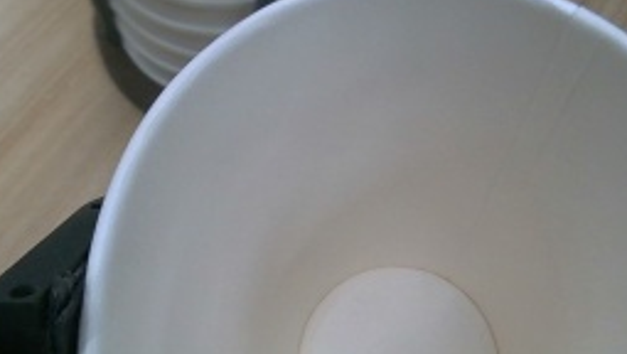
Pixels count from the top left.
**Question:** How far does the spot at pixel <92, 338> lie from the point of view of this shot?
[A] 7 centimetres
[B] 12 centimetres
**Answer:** A

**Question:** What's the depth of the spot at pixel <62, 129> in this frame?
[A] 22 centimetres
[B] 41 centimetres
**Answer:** A

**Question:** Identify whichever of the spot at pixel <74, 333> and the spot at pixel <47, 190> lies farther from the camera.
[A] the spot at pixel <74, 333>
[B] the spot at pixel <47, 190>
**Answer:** B

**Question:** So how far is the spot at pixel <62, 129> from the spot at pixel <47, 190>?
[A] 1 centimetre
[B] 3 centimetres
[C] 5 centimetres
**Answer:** B

